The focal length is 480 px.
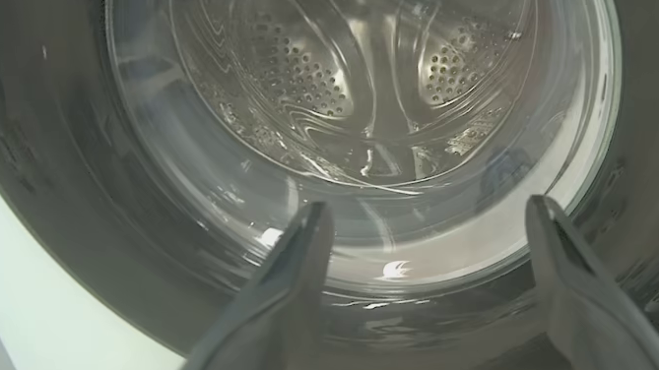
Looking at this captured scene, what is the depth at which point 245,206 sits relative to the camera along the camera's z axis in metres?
0.374

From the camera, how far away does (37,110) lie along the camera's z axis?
30.9cm

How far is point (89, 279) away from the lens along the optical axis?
14.21 inches

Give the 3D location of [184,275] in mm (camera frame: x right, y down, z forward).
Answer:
(-94, 59, 363)

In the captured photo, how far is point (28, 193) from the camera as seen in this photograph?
33.0 cm

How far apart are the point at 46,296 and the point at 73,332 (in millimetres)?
42

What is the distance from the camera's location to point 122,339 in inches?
17.92

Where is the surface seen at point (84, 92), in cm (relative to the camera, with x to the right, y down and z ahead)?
(-14.1, -5.5, 31.5)

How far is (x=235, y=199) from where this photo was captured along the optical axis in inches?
14.65

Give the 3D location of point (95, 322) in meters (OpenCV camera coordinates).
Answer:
(-0.181, 0.107, 0.443)

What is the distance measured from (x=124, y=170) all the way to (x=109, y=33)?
8.6 cm

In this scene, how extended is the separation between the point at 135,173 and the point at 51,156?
1.78 inches

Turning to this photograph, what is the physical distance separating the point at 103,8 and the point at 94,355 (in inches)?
11.98

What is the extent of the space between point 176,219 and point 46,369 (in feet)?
0.744

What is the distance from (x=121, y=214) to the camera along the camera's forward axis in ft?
1.135

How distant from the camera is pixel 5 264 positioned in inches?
16.10

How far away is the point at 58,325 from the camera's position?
0.447 meters
